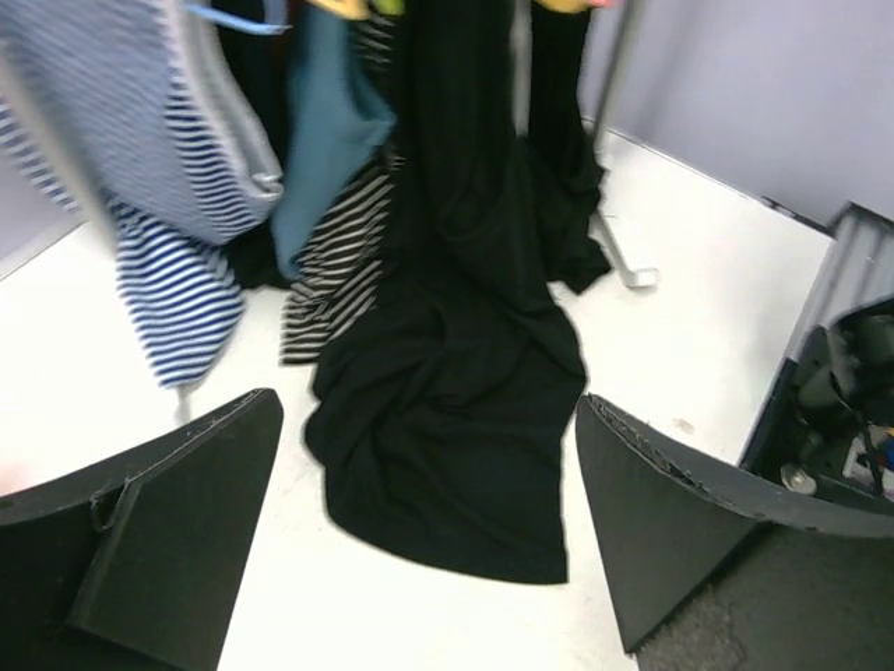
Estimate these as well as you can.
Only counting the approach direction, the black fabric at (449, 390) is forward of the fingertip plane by 0.189 m.
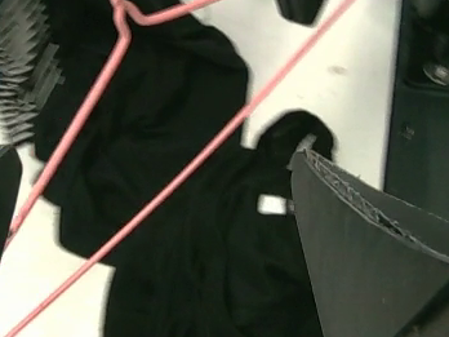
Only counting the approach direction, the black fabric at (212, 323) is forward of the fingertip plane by 0.031 m.
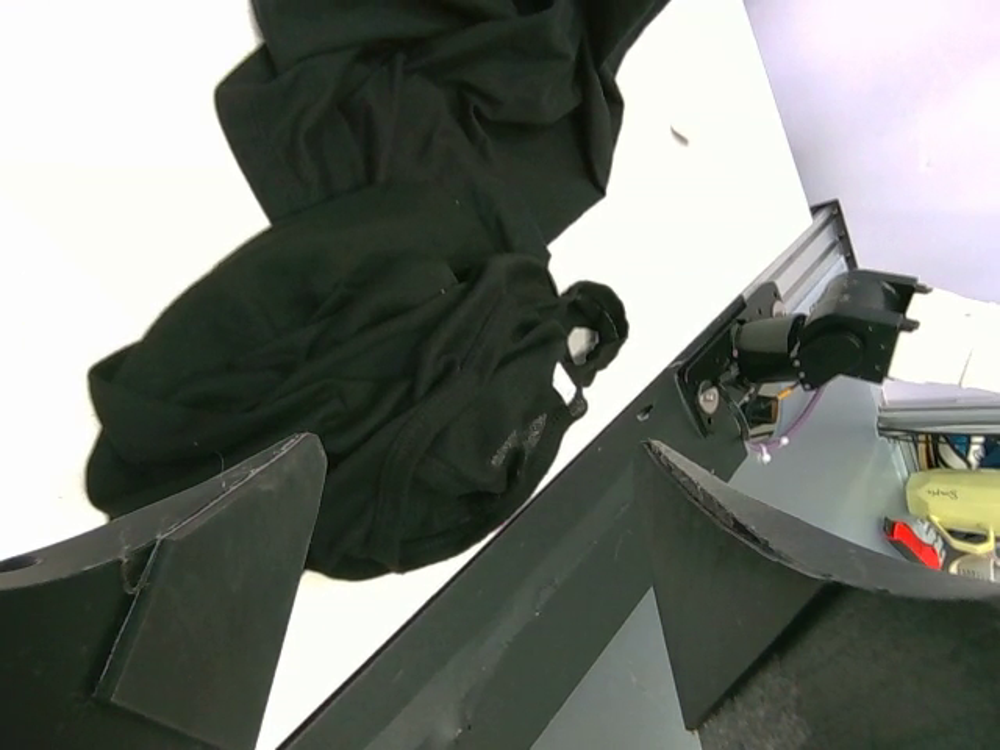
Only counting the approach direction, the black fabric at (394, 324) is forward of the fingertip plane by 0.121 m.
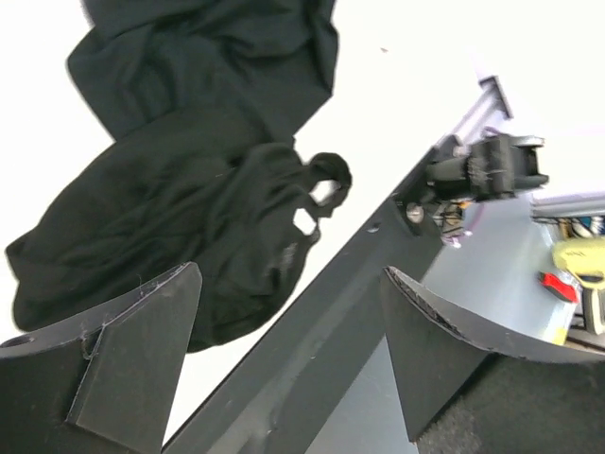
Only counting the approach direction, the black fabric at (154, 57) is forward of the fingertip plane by 0.240 m.
